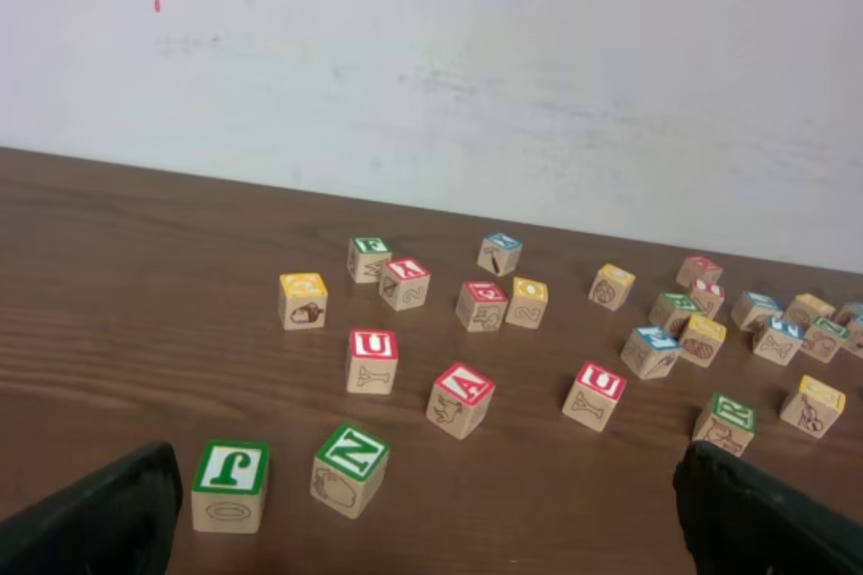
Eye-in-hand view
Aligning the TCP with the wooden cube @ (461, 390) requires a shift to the right.
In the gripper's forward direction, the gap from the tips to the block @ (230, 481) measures 102 millimeters.
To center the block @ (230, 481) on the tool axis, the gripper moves 87 millimeters left and 110 millimeters down.
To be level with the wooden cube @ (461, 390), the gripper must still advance 188 millimeters.
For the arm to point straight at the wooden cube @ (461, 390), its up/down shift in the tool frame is 124 millimeters down.
